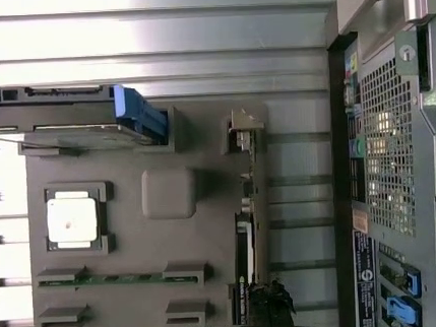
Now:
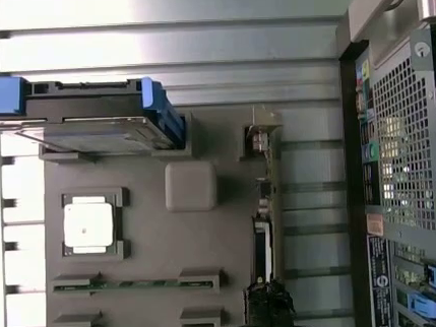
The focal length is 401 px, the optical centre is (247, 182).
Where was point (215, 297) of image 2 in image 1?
[200, 291]
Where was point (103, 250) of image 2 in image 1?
[87, 245]
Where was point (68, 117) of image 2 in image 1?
[39, 125]
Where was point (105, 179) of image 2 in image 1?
[88, 173]
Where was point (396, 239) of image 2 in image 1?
[379, 239]
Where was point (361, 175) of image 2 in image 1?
[347, 170]
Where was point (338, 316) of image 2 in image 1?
[323, 308]
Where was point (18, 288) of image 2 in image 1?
[5, 281]
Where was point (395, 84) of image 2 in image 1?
[382, 83]
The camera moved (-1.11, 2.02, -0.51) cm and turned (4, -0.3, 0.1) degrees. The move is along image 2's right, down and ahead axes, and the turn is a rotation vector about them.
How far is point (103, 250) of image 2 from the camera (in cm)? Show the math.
Same point in image 1: (87, 245)
Lens distortion: small
With the camera's turn undone = (87, 245) rotated by (-4, 0.3, -0.1) degrees = (87, 274)
Disparity in y = 274 - 250 = 24 px
Pixels from centre = 274 - 182 = 92 px
Depth = (focal length * move down - pixels from centre * move ahead) / disparity = (401 * 2.02 - 92 * (-0.51)) / 24 = (810.02 - (-46.92)) / 24 = 856.94 / 24 = 35.7 cm
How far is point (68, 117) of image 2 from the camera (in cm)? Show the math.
Same point in image 1: (39, 125)
Lens distortion: small
With the camera's turn undone = (39, 125) rotated by (-4, 0.3, -0.1) degrees = (43, 154)
Disparity in y = 154 - 117 = 37 px
Pixels from centre = 154 - 182 = -28 px
Depth = (focal length * move down - pixels from centre * move ahead) / disparity = (401 * 2.02 - (-28) * (-0.51)) / 37 = (810.02 - 14.28) / 37 = 795.74 / 37 = 21.5 cm
